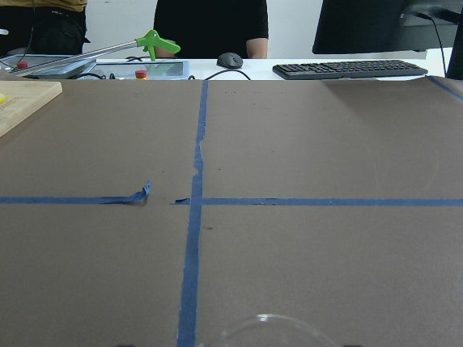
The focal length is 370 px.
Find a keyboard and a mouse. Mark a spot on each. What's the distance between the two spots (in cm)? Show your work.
Keyboard: at (374, 68), depth: about 113.2 cm
Mouse: at (230, 60), depth: about 120.9 cm
Offset in the image plane: about 43.3 cm
Depth offset = 120.9 - 113.2 = 7.7 cm
Distance = sqrt(offset in the image plane^2 + depth offset^2) = sqrt(43.3^2 + 7.7^2) = 44.0 cm
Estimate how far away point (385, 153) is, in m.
0.41
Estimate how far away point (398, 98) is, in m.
0.59
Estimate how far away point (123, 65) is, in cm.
112.3
